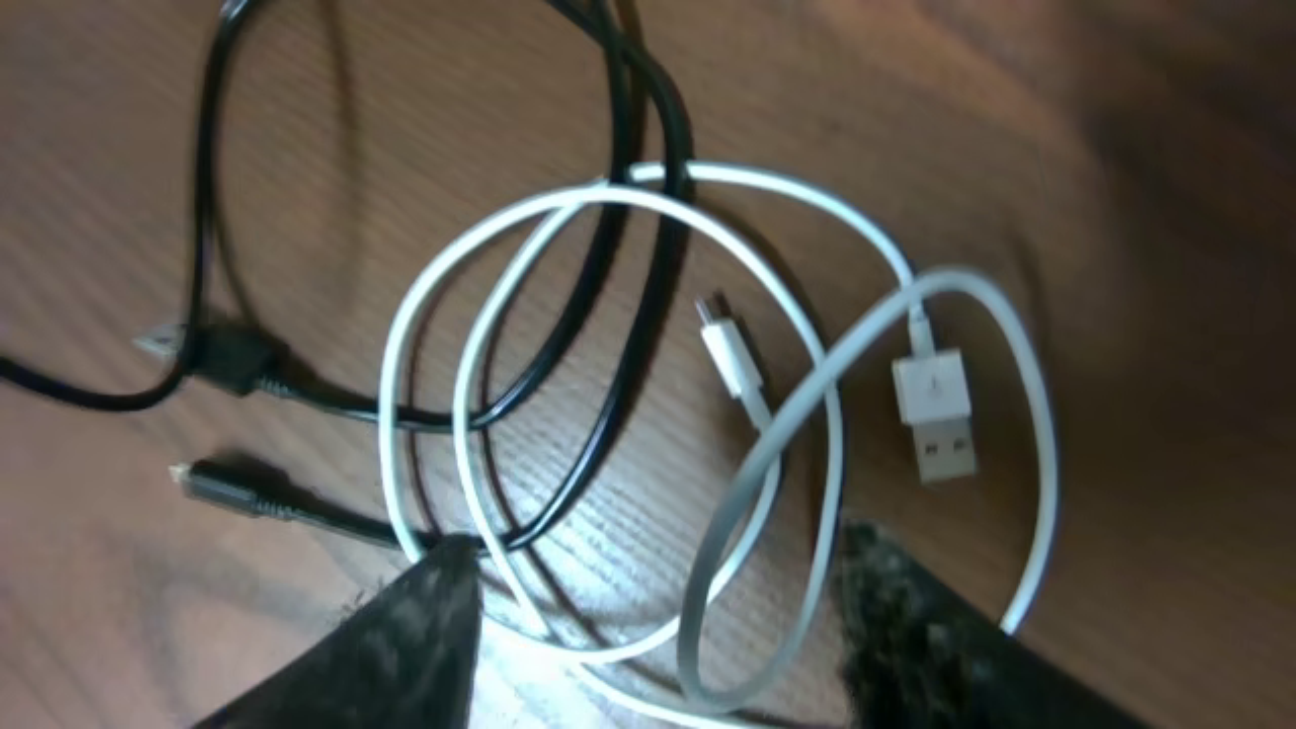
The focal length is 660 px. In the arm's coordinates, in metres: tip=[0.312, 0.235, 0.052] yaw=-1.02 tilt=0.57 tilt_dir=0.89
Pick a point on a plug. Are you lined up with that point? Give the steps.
Plug: at (934, 397)
Where the gripper would land: (696, 537)
Error right in the picture ≈ 0.053 m
Error up in the picture ≈ 0.032 m
Picture right, in the arm's axes = (cos(yaw), sin(yaw)) = (cos(-1.02), sin(-1.02)) = (0.523, -0.852)
Picture up, in the arm's axes = (-sin(yaw), cos(yaw)) = (0.852, 0.523)
Move = error right * picture right + error up * picture up = 0.053 * (0.523, -0.852) + 0.032 * (0.852, 0.523) = (0.055, -0.028) m
Target = tip + move = (0.312, 0.235) + (0.055, -0.028) = (0.367, 0.207) m
Length of the move = sqrt(0.055^2 + (-0.028)^2) = 0.062 m
Lined up (within 0.02 m)? 0.062 >= 0.02, so no
